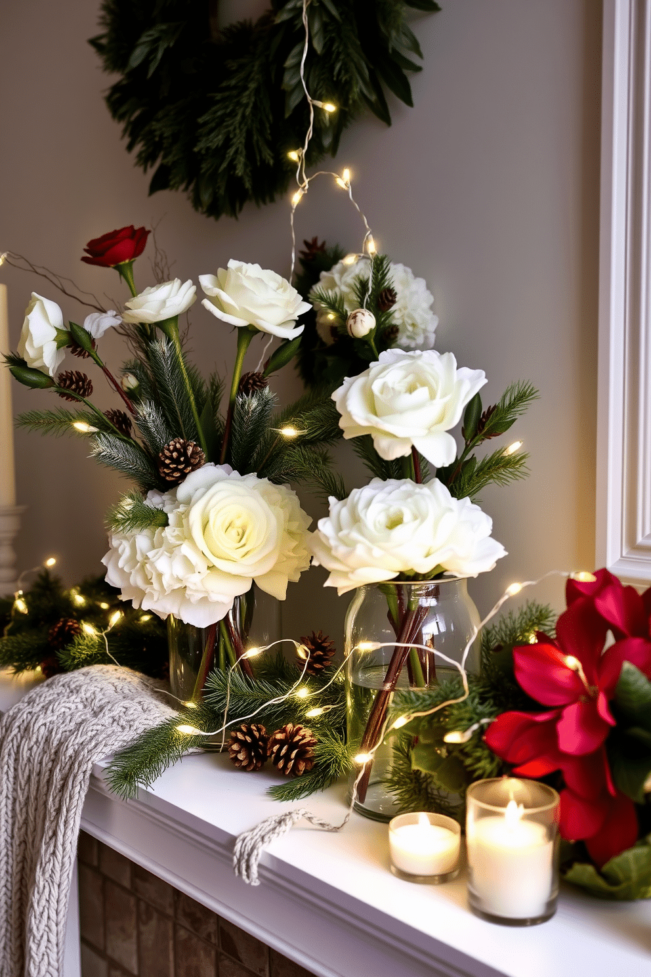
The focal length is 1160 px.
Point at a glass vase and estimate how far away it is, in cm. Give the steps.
Location: (400, 670)
Opposite edges: (365, 815), (424, 582)
Apparent span = √((424 − 365)² + (815 − 582)²) = 240 px
Physical span ≈ 16.8 cm
Depth = focal length × physical span / apparent span = 1160 × 16.8 / 240 = 81.2 cm
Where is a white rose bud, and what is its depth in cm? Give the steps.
Location: (254, 299)
Opposite edges: (199, 278), (302, 314)
Apparent span = √((302 − 199)² + (314 − 278)²) = 109 px
Physical span ≈ 8.3 cm
Depth = focal length × physical span / apparent span = 1160 × 8.3 / 109 = 88.3 cm
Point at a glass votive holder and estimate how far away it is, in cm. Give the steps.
Location: (512, 851)
Opposite edges: (508, 777), (516, 925)
Apparent span = √((516 − 508)² + (925 − 777)²) = 148 px
Physical span ≈ 8.6 cm
Depth = focal length × physical span / apparent span = 1160 × 8.6 / 148 = 67.4 cm
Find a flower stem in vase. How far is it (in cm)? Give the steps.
Location: (390, 688)
Opposite edges: (360, 803), (417, 598)
Apparent span = √((417 − 360)² + (803 − 598)²) = 213 px
Physical span ≈ 14.6 cm
Depth = focal length × physical span / apparent span = 1160 × 14.6 / 213 = 79.5 cm
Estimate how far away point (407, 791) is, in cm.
78.3
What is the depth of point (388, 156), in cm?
104.0
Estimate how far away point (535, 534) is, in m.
0.951
